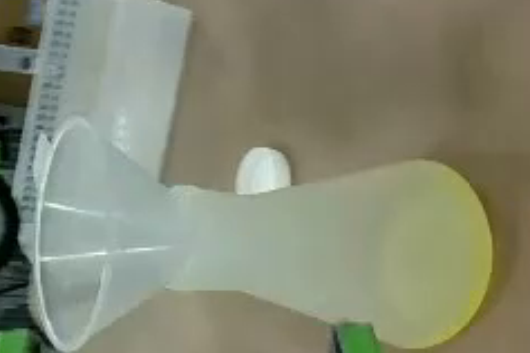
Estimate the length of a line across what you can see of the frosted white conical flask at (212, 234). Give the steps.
Physical size ≈ 22.8 cm
Opposite edges: (36, 234), (488, 234)
Size in pixels = 488 - 36 = 452 px
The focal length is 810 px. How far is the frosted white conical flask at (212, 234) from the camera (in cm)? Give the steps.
Distance = focal length * physical size / size in pixels = 810 * 22.8 / 452 = 40.9 cm
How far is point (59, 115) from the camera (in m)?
0.903
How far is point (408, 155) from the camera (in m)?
0.466
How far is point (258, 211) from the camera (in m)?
0.360
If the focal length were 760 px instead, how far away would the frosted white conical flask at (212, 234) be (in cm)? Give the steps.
Distance = focal length * physical size / size in pixels = 760 * 22.8 / 452 = 38.3 cm
